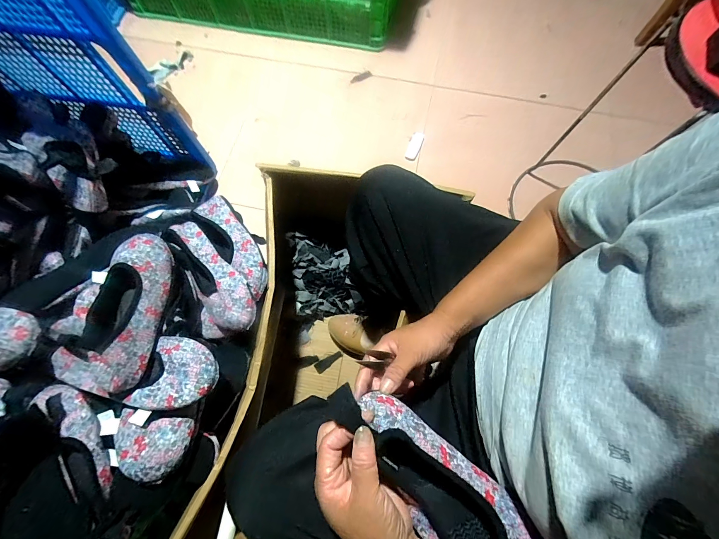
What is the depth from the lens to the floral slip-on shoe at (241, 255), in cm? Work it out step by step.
Opposite edges: (207, 200), (265, 285)
Actual size across the view ≈ 21.1 cm
Size in pixels = √((265 − 207)² + (285 − 200)²) = 103 px
Focal length ≈ 310 px
Distance = focal length × actual size / size in pixels = 310 × 21.1 / 103 = 63.5 cm
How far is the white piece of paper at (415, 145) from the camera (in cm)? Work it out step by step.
Opposite edges: (419, 132), (409, 161)
Actual size across the view ≈ 9.8 cm
Size in pixels = √((419 − 409)² + (161 − 132)²) = 31 px
Distance = focal length × actual size / size in pixels = 310 × 9.8 / 31 = 98.0 cm
